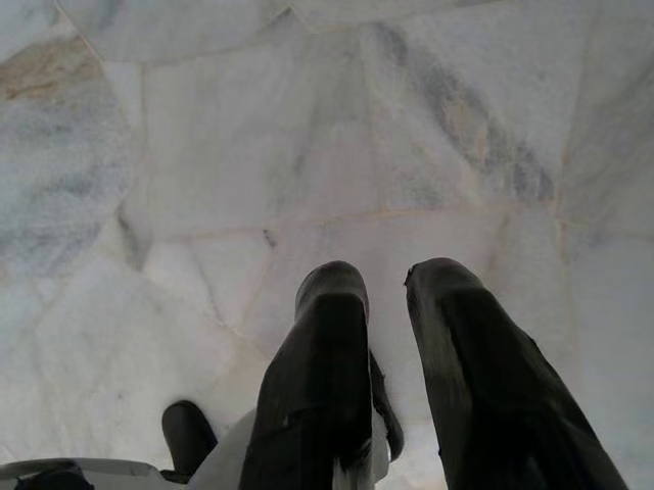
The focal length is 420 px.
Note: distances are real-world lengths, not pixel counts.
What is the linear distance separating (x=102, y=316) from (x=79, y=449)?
0.211m

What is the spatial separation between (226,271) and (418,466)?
39.9 centimetres

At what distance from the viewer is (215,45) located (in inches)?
26.25

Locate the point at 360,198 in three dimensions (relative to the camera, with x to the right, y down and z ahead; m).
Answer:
(0.050, -0.066, 0.615)

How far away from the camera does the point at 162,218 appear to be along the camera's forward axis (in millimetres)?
653

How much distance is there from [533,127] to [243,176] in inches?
17.38

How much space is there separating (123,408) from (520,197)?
68.4 centimetres

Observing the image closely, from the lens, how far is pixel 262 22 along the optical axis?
2.168ft

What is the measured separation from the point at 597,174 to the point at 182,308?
2.114ft

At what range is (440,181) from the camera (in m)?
0.601

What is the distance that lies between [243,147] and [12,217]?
1.371ft

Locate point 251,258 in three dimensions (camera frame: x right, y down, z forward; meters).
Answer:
(-0.116, 0.026, 0.631)

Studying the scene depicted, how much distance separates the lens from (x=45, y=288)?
0.669 meters

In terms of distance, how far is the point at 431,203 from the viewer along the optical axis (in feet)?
1.967

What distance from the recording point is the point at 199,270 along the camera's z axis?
63.9 cm

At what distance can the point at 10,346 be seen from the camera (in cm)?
67.0

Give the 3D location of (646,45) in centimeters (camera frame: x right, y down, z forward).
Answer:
(45.7, -28.2, 57.9)

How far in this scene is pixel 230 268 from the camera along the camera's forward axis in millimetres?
634
